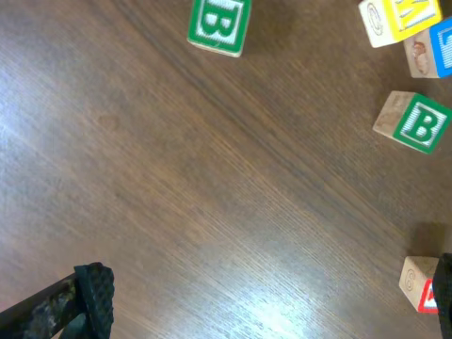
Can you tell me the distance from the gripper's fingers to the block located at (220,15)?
13.9 cm
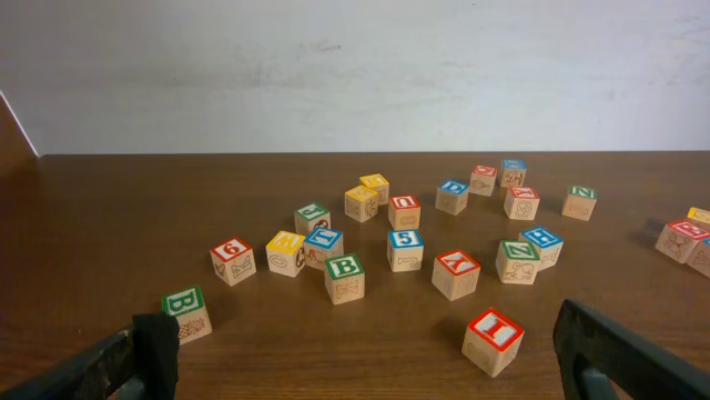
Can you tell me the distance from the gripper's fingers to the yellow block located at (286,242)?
26.9 cm
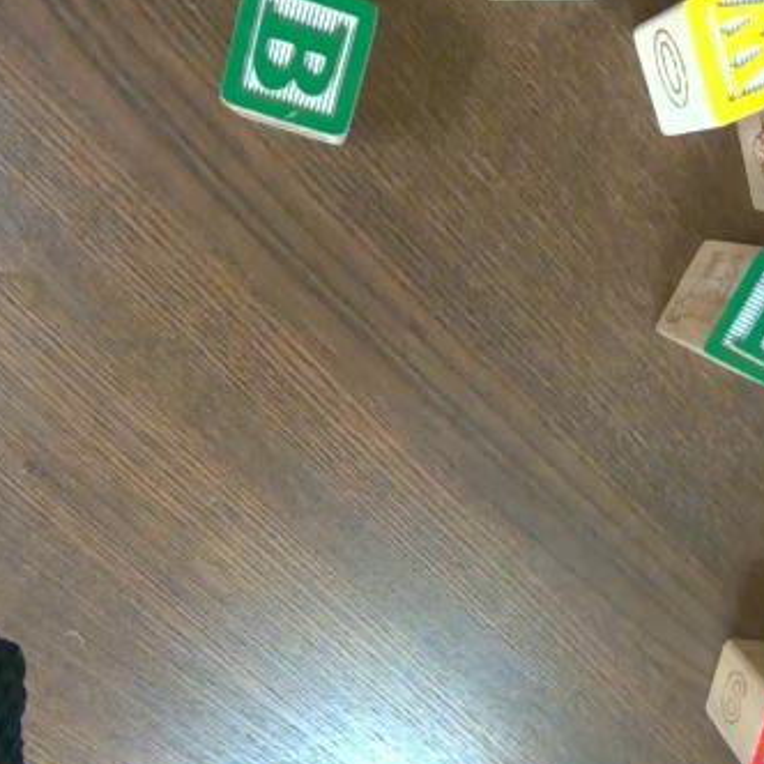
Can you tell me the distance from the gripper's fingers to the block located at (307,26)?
14.0 cm
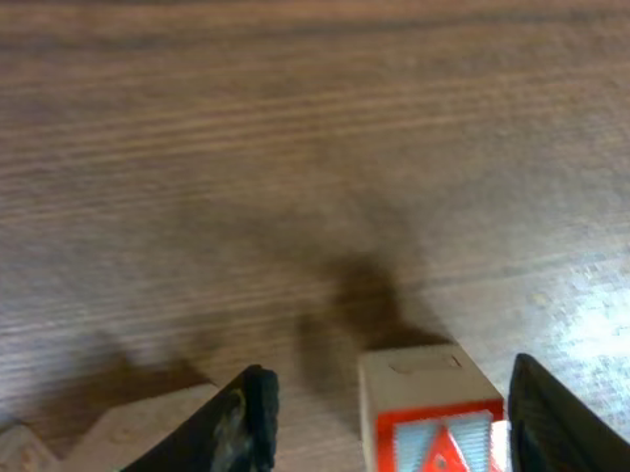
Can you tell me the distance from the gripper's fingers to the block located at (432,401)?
1.3 cm
